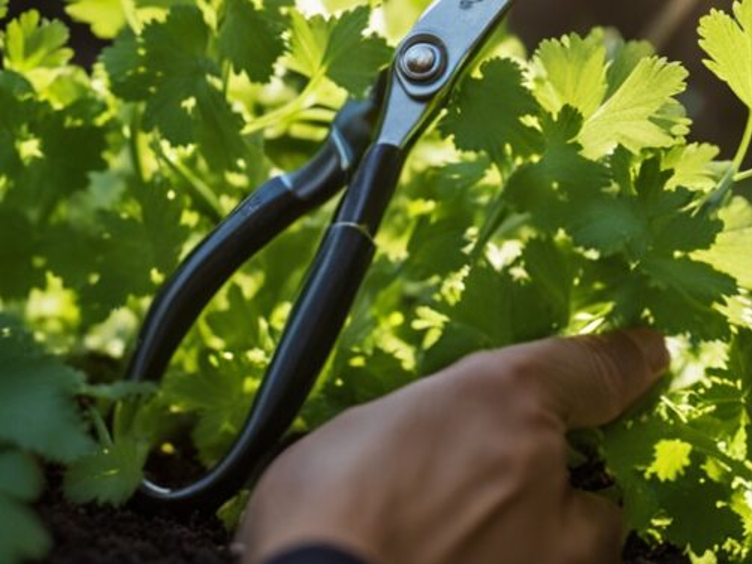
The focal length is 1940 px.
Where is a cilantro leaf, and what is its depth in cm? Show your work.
Pixel: (612, 93)
Edges: (535, 59), (682, 126)
Apparent span = √((682 − 535)² + (126 − 59)²) = 162 px
Actual span ≈ 3.5 cm
Distance from the camera = focal length × actual span ÷ apparent span = 1940 × 3.5 ÷ 162 = 41.9 cm
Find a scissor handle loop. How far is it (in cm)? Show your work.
Pixel: (305, 308)
Edges: (171, 501), (370, 109)
Apparent span = √((370 − 171)² + (501 − 109)²) = 440 px
Actual span ≈ 9.7 cm
Distance from the camera = focal length × actual span ÷ apparent span = 1940 × 9.7 ÷ 440 = 42.8 cm
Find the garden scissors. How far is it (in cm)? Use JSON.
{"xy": [361, 169], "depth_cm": 43.0}
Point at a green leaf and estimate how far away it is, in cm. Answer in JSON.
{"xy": [15, 136], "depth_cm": 44.1}
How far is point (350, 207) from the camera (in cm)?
42.7
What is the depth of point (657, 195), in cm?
41.5
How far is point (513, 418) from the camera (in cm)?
40.6
